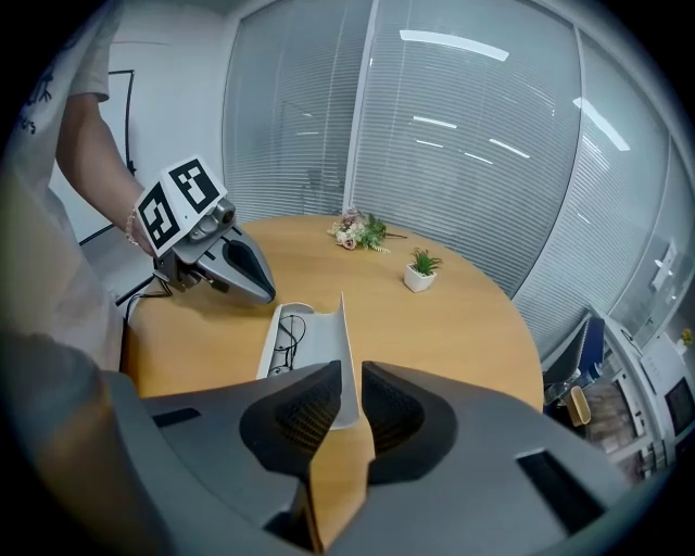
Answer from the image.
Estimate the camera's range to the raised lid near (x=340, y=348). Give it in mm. 208
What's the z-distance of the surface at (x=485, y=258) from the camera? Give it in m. 0.723
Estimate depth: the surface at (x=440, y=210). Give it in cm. 71.5
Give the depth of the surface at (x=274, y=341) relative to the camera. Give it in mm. 191
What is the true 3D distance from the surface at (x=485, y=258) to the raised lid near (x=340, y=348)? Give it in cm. 92.1
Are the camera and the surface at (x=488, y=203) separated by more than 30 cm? yes
